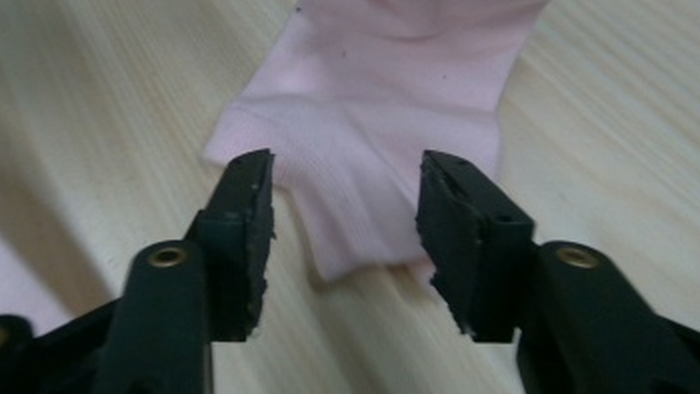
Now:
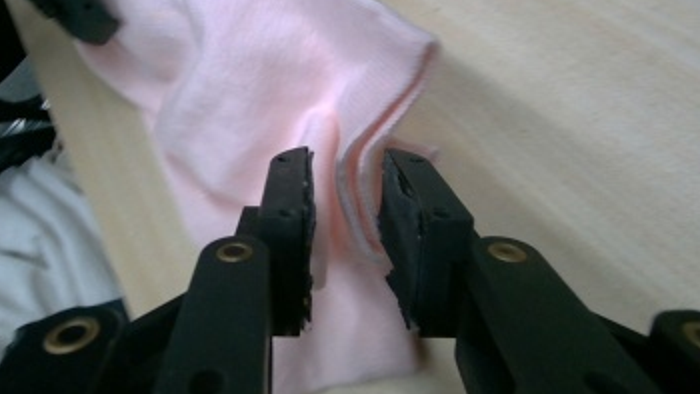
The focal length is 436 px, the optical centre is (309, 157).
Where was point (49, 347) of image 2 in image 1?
on the gripper
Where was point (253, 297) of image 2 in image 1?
on the gripper
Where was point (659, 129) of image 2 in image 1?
out of view
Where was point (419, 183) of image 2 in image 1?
on the gripper
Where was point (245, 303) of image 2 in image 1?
on the gripper
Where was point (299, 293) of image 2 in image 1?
on the gripper
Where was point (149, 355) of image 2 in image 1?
on the gripper
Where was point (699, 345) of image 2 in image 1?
on the gripper
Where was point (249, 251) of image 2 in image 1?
on the gripper
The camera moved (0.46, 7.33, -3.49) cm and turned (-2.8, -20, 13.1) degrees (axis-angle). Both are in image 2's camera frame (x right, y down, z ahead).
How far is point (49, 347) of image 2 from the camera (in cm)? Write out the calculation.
Match in image 1: it moves with the camera, so can't triangulate
Depth by eye ~ 5.4 cm
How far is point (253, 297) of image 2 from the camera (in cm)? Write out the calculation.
Match in image 1: it moves with the camera, so can't triangulate
Depth by eye ~ 6.0 cm
